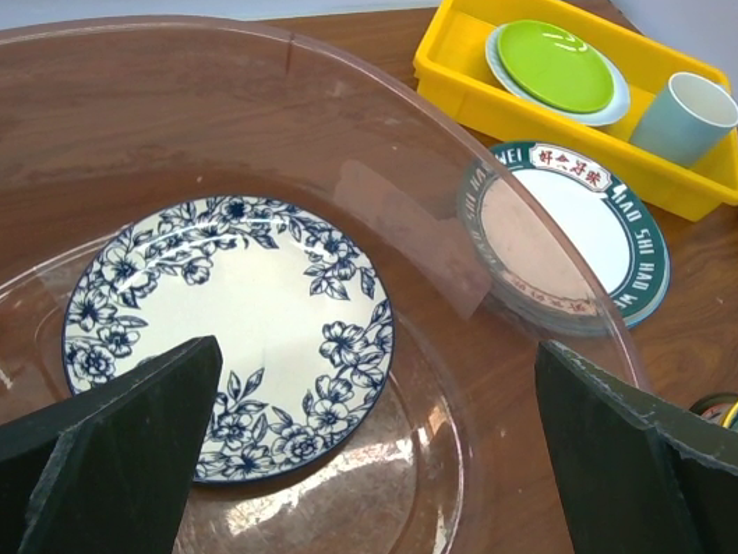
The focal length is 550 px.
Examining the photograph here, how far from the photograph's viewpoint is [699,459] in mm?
69

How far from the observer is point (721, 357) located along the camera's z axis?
488 millimetres

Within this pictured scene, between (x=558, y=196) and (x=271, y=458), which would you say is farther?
(x=558, y=196)

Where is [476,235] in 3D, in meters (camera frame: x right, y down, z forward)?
(0.071, -0.028, 0.355)

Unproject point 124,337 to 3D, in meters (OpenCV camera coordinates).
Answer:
(-0.161, 0.039, 0.371)

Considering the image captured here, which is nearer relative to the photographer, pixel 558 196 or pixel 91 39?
pixel 91 39

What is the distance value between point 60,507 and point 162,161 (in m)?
0.36

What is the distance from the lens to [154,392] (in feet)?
0.37

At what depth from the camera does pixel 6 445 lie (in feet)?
0.27

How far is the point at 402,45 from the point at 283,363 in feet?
1.42

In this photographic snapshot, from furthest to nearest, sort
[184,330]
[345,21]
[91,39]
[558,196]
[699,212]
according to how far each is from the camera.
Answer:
[345,21] → [699,212] → [558,196] → [184,330] → [91,39]

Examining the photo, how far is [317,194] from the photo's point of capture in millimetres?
441

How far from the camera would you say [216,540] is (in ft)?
1.08

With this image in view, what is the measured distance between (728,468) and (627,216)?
0.50m

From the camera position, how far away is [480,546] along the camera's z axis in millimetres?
359

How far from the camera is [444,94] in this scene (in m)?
0.55

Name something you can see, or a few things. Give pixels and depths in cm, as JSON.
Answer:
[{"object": "small white cup", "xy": [685, 119], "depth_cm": 51.2}]

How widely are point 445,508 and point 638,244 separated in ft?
0.99
